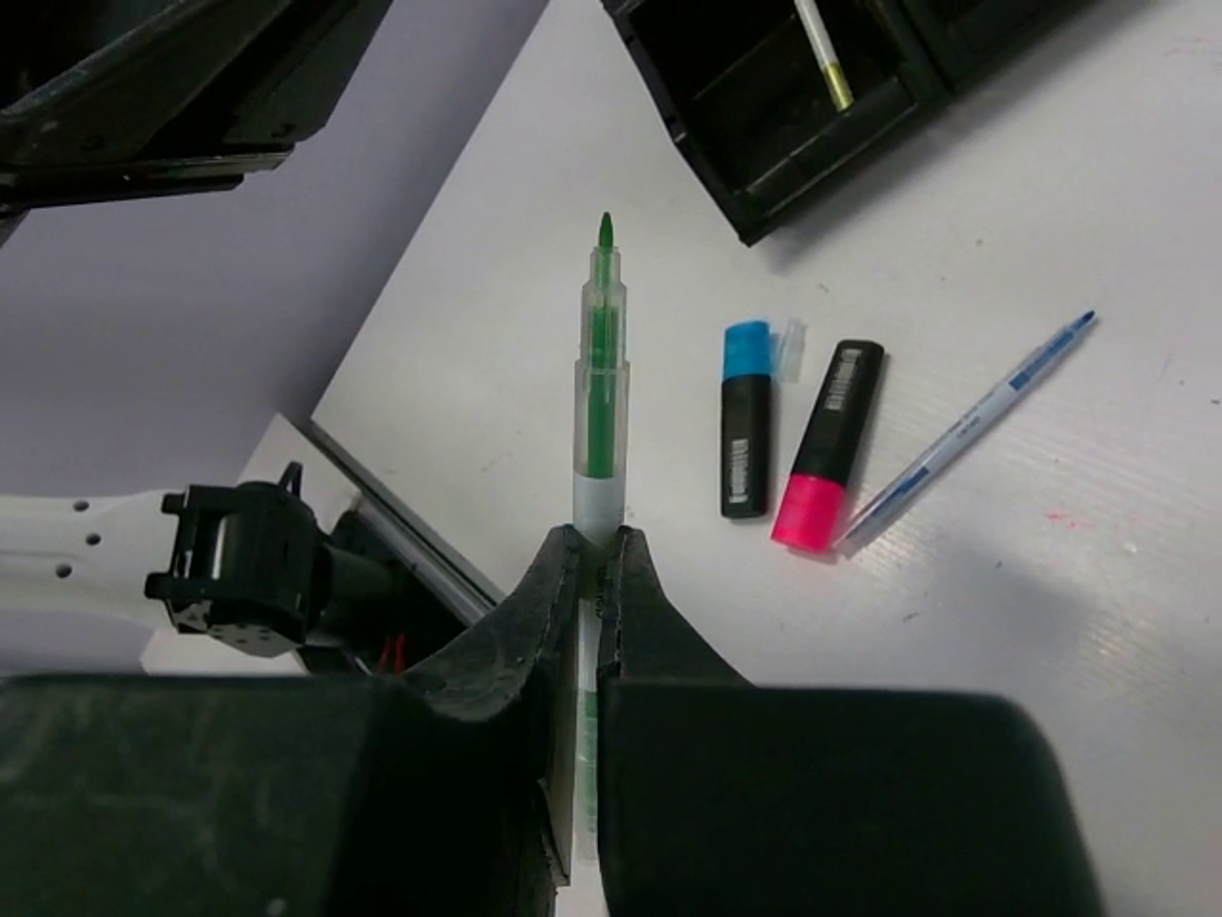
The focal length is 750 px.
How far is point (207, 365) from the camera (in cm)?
65.4
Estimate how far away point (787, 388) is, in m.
0.387
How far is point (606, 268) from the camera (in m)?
0.130
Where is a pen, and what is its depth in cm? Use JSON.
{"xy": [990, 409], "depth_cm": 31.6}
